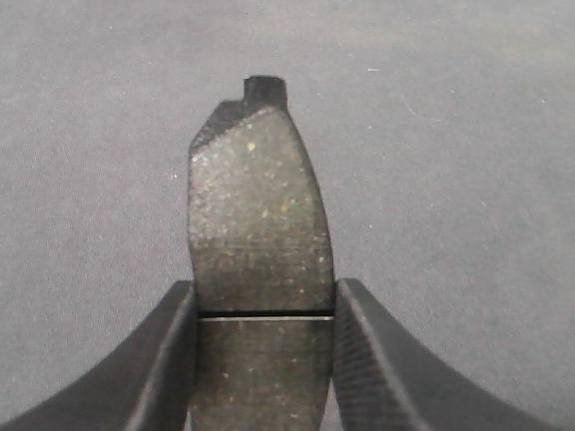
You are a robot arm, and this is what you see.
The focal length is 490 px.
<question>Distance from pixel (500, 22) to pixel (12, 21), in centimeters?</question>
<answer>Roughly 51.3 cm.</answer>
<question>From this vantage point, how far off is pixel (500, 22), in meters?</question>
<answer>The depth is 0.485 m.</answer>
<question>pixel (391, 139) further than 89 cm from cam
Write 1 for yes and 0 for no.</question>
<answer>0</answer>
